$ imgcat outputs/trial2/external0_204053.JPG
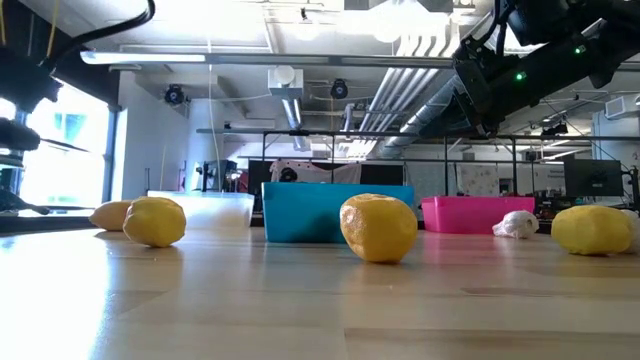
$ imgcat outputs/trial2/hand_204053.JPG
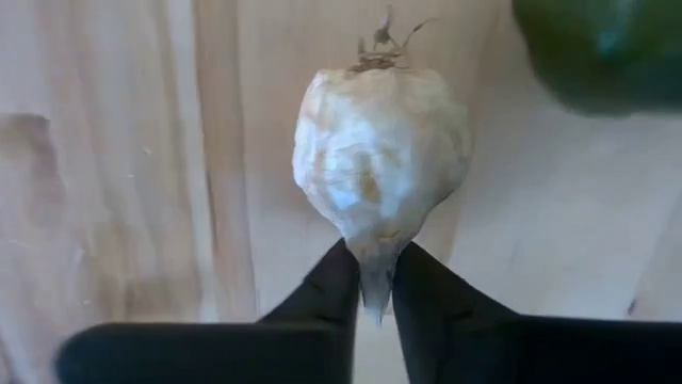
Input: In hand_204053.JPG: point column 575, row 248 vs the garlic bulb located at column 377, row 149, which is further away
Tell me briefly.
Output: Point column 575, row 248 sits farther back.
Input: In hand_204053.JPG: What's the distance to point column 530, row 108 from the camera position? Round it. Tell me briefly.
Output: The depth is 0.11 metres.
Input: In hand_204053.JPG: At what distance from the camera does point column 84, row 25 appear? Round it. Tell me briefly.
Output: About 0.09 metres.
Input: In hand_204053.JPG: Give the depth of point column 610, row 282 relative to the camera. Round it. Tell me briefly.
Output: Around 0.15 metres.
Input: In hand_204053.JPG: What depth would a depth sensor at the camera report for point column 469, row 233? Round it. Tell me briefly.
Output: Somewhere near 0.13 metres.
